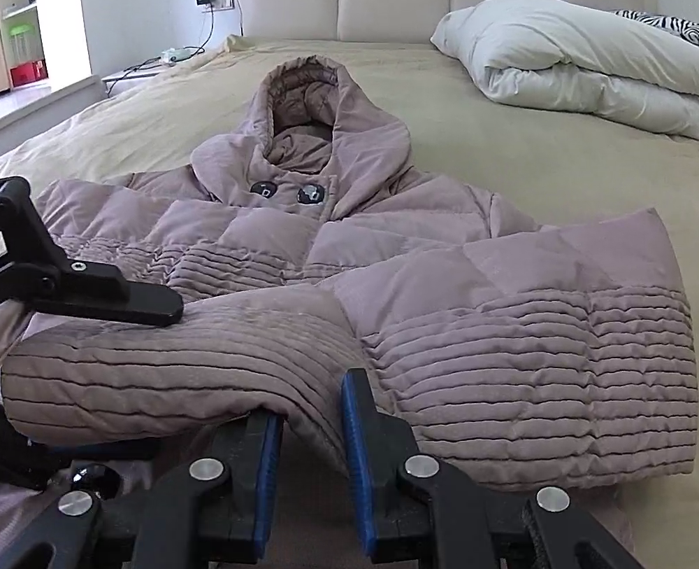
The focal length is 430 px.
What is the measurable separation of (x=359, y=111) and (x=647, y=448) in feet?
1.617

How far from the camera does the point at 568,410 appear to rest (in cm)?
14.3

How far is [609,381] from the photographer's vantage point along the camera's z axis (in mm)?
149

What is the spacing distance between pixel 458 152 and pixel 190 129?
1.370 ft

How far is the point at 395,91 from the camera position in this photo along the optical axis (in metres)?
0.842

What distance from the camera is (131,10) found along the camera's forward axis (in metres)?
1.563

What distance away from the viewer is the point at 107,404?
0.363ft

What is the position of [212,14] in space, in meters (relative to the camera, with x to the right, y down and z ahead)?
(-0.598, -1.234, 1.653)

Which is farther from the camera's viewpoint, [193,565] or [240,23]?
[240,23]

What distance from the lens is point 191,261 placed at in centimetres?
28.8

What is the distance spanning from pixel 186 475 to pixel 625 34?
1078 millimetres

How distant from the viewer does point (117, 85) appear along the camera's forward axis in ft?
5.219

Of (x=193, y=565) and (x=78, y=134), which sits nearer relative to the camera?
(x=193, y=565)

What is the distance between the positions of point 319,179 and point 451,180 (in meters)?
0.133

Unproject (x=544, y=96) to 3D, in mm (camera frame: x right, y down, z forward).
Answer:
(418, -391, 802)

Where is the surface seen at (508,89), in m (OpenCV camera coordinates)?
(0.337, -0.400, 0.807)

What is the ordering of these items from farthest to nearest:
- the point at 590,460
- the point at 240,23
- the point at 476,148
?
the point at 240,23, the point at 476,148, the point at 590,460

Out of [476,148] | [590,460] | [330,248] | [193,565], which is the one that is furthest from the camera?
[476,148]

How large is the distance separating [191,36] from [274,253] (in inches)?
76.85

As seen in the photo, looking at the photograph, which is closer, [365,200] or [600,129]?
[365,200]

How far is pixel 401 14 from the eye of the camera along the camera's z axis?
1.424 m

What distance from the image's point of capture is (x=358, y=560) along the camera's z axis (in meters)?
0.167

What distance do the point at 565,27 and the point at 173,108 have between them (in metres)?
0.834
